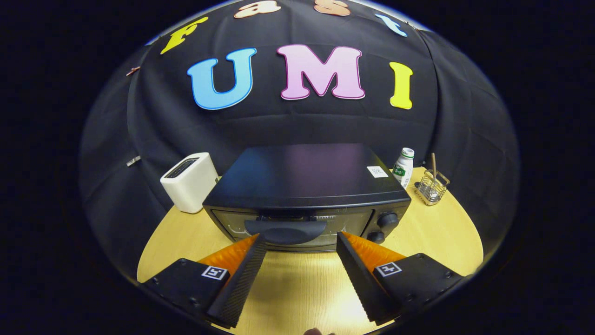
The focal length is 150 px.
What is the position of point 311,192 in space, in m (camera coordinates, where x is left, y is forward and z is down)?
(-0.013, 0.209, 0.030)

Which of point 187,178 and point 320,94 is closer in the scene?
point 187,178

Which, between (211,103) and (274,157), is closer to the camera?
(274,157)

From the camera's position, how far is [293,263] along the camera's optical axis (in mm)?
270

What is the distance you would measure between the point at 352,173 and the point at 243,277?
0.23m

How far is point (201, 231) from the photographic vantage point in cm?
33.6

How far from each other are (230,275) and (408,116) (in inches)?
36.44

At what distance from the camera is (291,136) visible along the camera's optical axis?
0.64m

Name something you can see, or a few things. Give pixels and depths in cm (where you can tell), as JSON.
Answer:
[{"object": "round wooden table", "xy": [432, 232]}, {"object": "white toaster", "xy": [189, 181], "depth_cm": 38.3}, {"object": "small bottle", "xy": [403, 167], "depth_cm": 35.5}, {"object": "toaster oven", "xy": [307, 186], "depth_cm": 22.2}]

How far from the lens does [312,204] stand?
0.19m

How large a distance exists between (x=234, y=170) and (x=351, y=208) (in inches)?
8.79

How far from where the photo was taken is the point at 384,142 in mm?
690

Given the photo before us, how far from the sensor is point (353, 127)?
0.64m

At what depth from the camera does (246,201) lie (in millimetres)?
199

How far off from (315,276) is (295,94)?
0.68m

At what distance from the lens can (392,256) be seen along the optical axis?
80mm

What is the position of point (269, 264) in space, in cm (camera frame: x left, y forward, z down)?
(6.8, 26.8, 22.3)

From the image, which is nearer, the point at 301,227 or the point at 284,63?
the point at 301,227
